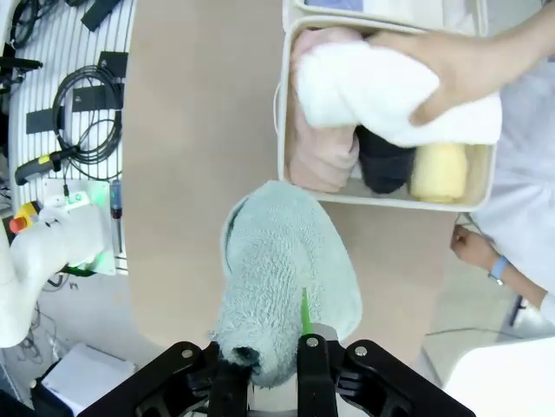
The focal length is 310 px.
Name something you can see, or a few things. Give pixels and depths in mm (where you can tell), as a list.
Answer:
- controller (37,167): 636 mm
- white rolled towel (368,92)
- sage green cone towel (283,274): 124 mm

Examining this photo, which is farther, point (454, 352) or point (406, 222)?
point (454, 352)

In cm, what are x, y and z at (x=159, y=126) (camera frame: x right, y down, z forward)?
(-20.1, -14.9, 49.3)

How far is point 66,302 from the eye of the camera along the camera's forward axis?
1677mm

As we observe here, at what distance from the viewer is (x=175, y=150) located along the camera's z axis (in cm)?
50.2

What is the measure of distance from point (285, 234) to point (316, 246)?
0.020m

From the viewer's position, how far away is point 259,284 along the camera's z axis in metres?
0.119

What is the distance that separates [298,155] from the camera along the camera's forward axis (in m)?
0.420

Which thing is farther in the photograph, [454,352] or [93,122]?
[454,352]

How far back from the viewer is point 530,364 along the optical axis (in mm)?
569

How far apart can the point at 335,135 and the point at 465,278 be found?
1425mm

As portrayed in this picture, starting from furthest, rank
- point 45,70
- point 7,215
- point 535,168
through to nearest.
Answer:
1. point 7,215
2. point 45,70
3. point 535,168

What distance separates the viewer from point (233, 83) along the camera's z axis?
1.540 feet

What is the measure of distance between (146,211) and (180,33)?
0.317 m

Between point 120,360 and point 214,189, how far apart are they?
182.2cm

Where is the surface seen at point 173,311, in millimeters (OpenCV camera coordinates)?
(-206, 190, 578)

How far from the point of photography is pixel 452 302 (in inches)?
57.04

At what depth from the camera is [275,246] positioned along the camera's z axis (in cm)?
13.7
